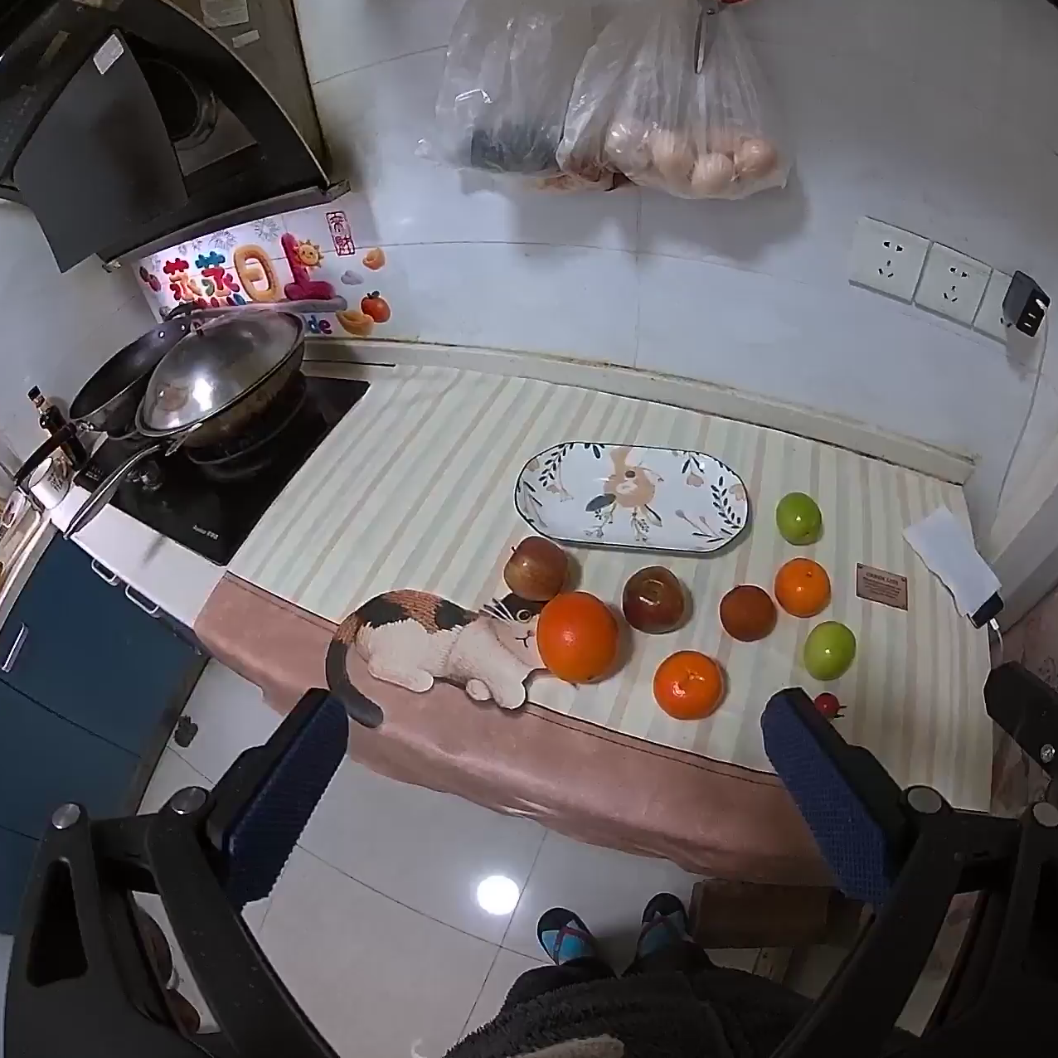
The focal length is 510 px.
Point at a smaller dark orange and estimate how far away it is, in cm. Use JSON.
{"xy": [685, 685], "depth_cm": 43.1}
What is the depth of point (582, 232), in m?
0.564
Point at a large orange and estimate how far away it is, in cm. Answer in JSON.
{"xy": [575, 629], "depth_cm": 45.4}
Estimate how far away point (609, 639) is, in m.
0.459
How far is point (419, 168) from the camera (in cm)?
53.7
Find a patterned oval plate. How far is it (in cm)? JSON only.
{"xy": [584, 491], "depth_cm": 62.6}
